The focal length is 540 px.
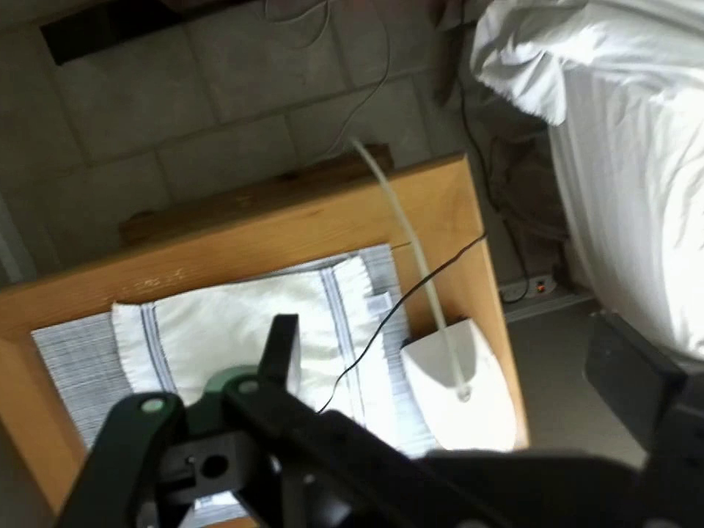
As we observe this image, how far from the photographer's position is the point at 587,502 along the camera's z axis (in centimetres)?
8.6

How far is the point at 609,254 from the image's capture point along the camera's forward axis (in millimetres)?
843

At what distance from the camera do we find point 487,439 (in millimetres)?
655

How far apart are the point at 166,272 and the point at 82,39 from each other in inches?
27.18

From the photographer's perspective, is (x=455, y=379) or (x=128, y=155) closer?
(x=455, y=379)

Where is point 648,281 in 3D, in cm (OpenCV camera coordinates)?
(42.1, 2.6, 76.9)

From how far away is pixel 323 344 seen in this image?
0.678 m

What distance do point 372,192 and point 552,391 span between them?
65.2cm

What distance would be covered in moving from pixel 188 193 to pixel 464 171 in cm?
83.4

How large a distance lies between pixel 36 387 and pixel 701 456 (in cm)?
74.4

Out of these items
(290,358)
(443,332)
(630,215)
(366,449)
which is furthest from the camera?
(630,215)

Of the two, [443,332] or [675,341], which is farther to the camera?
[675,341]

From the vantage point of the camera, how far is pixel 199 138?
1.243 m

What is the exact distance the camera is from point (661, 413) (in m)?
0.125

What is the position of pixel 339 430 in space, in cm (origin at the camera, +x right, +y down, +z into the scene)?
(-0.2, 2.9, 9.4)

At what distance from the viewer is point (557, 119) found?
2.635ft

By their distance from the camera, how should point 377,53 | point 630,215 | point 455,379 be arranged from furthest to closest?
point 377,53
point 630,215
point 455,379

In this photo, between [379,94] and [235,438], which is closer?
[235,438]

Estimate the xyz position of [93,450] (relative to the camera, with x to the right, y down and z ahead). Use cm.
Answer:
(-4.6, 3.3, 9.5)

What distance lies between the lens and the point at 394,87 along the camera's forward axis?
124.4 cm

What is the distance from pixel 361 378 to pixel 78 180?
914mm

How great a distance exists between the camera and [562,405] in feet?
3.334

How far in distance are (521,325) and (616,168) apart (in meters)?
0.598
